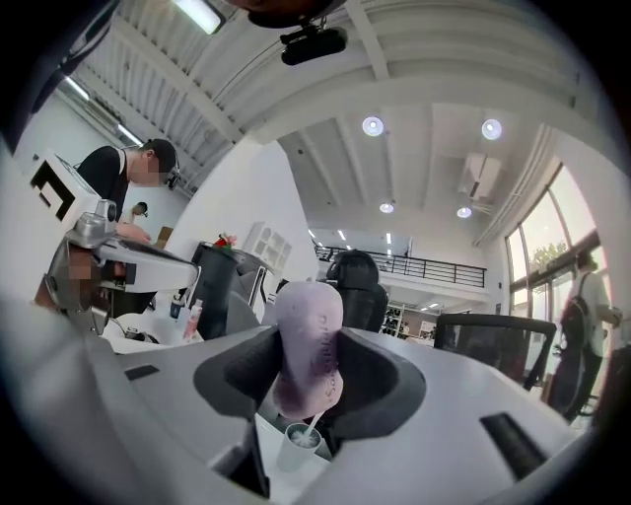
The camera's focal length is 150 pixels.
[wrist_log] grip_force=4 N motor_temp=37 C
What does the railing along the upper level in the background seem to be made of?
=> Dark metal
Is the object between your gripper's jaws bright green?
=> No, it's pale purple.
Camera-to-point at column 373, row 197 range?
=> around 6.03 m
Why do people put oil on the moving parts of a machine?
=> Oil reduces friction, so the parts move smoothly and wear out more slowly.
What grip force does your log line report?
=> 4 N
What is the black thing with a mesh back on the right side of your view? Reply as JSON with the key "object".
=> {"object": "office chair"}
